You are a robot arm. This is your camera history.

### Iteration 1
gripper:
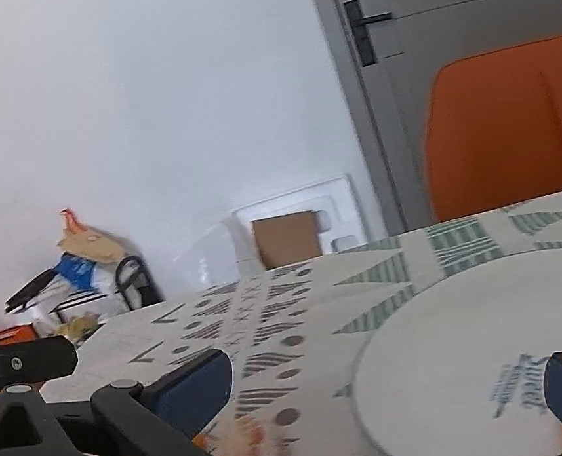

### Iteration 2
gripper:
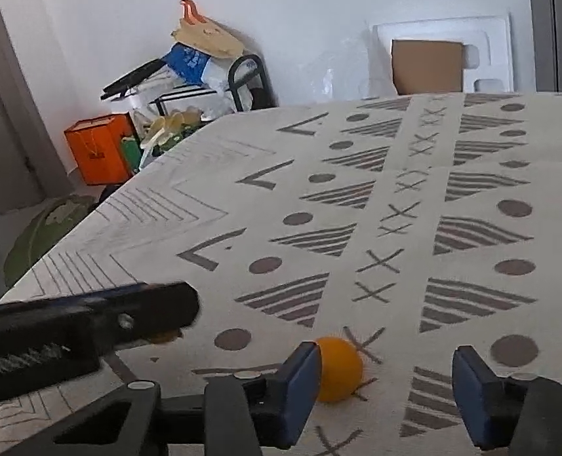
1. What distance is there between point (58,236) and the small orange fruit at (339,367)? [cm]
232 centimetres
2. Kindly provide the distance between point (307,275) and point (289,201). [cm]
8 centimetres
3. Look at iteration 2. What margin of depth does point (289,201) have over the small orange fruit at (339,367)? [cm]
14 centimetres
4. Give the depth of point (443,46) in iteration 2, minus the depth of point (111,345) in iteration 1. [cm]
88 centimetres
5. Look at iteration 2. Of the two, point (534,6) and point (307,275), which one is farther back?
point (534,6)
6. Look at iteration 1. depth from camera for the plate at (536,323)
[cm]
28 centimetres
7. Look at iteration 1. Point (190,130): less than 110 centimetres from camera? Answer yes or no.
no
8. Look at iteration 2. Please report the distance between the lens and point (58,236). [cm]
221 centimetres
